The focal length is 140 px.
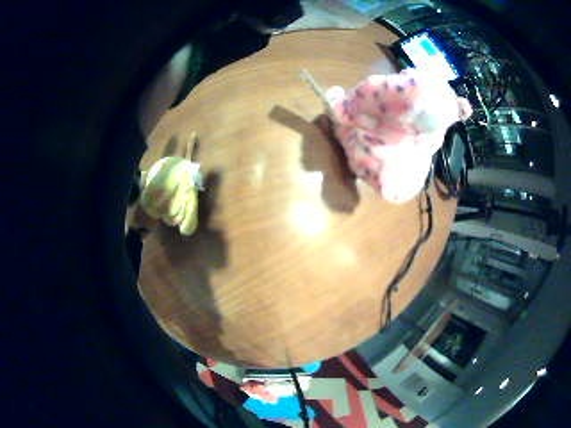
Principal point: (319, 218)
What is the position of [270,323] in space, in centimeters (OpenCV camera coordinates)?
(-5.9, 12.6, 12.9)

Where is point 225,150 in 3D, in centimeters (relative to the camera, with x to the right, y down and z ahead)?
(-8.2, -6.0, 9.3)

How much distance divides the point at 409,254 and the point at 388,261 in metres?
0.054

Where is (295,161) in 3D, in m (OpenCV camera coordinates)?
(-0.023, -0.054, 0.119)

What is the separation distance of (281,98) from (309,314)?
0.801ft

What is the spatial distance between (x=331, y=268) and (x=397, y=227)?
11.1 cm

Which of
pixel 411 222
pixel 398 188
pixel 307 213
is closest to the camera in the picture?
pixel 398 188

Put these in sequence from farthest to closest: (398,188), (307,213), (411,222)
(411,222)
(307,213)
(398,188)

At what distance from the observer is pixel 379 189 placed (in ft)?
0.324

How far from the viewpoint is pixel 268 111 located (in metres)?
0.099

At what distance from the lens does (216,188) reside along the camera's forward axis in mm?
96

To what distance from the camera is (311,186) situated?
0.419 ft

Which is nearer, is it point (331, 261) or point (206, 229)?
point (206, 229)

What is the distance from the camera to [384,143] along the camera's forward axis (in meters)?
0.081

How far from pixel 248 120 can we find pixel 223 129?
0.079 feet

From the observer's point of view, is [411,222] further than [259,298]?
Yes

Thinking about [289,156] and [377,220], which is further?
[377,220]

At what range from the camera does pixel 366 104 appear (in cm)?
6.5

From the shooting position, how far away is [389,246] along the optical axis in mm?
176

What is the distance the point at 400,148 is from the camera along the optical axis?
3.10 inches

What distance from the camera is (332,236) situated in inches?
5.61

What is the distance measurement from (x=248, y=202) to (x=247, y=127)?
0.069 metres

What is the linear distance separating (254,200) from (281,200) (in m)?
0.024
